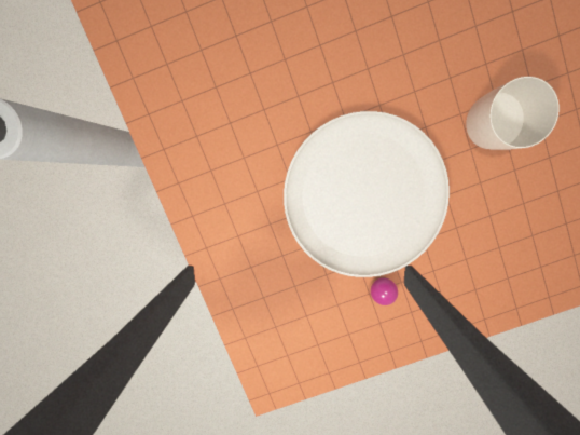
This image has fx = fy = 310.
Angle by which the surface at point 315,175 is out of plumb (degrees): 90
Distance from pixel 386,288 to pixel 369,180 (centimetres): 16.7
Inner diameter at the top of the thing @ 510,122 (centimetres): 8.7
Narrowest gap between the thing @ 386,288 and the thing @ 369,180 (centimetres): 0.6
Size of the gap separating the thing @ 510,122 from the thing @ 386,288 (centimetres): 24.2
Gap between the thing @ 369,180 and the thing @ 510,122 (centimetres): 5.7
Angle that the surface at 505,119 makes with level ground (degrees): 0
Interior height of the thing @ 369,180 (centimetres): 1.9
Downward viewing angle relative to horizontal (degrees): 82
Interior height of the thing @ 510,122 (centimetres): 5.8
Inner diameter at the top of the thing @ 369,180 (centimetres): 24.3
